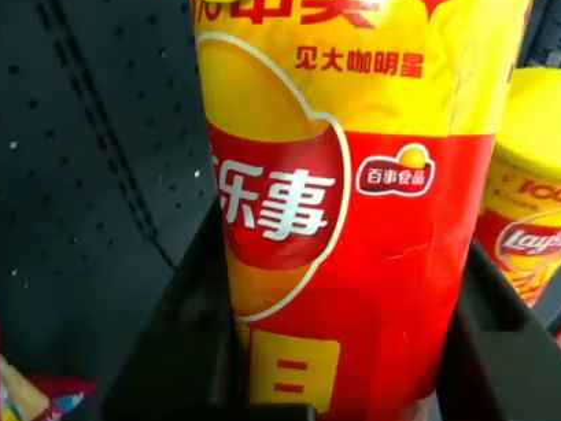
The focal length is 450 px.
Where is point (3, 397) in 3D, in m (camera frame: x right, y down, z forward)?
(-0.149, 0.101, 0.240)

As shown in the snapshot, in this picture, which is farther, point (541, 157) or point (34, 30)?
point (34, 30)

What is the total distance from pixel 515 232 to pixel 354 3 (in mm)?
188

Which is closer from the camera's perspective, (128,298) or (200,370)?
(200,370)

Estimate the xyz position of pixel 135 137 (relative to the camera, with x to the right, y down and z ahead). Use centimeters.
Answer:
(-11.2, -5.7, 34.7)

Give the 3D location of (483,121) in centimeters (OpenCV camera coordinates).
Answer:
(3.0, -1.3, 6.3)

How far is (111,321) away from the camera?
0.370 m

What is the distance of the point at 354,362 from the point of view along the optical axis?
73mm

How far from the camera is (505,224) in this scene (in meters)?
0.208

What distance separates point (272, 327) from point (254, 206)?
0.021 metres

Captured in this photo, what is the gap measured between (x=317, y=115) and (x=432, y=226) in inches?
0.96

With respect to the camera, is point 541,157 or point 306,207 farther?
point 541,157

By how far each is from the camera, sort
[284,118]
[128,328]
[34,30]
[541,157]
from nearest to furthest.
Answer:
[284,118] → [541,157] → [34,30] → [128,328]

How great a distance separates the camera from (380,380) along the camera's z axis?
74 millimetres

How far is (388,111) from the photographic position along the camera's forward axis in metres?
0.060

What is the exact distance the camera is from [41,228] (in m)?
0.341

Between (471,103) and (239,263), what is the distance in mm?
43

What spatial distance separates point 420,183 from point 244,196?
0.027 metres

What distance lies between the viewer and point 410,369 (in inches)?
2.92

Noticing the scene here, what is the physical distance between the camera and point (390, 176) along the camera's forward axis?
0.063 m

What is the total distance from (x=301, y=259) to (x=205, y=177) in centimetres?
35.4

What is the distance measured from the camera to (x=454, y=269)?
7.1 cm

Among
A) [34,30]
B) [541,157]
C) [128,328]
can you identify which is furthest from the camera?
[128,328]
